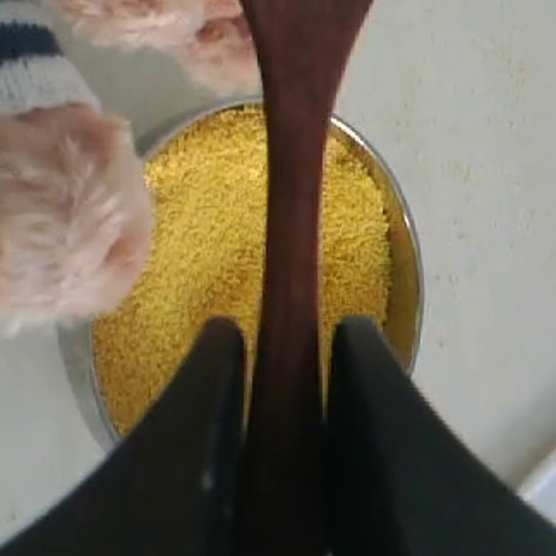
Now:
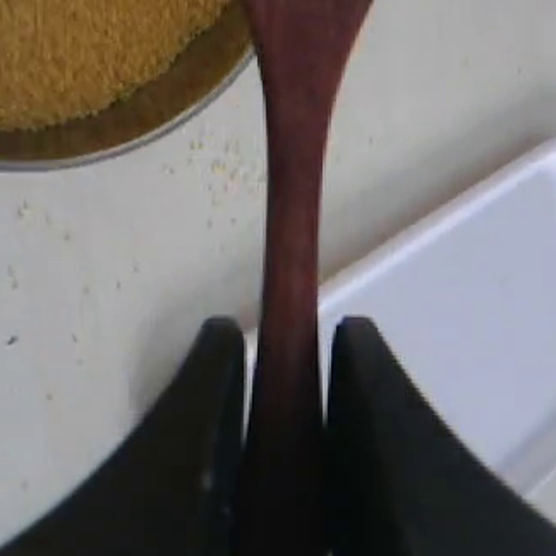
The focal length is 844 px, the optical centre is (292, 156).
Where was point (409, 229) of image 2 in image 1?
hidden
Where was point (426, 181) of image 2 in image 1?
[509, 456]
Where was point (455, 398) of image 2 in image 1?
out of view
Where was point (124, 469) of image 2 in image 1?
on the gripper
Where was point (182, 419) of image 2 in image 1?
on the gripper
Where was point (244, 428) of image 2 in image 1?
on the gripper
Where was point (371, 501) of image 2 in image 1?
on the gripper
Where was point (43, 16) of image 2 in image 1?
hidden
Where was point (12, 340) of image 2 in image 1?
out of view
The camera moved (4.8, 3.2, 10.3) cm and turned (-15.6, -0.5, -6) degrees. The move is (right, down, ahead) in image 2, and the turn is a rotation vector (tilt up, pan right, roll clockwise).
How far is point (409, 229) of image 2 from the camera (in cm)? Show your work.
Match in image 1: hidden, so can't triangulate
Depth by eye ≈ 36.5 cm
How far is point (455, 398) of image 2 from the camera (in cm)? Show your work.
Match in image 1: out of view, so can't triangulate
Depth by eye ≈ 42.0 cm
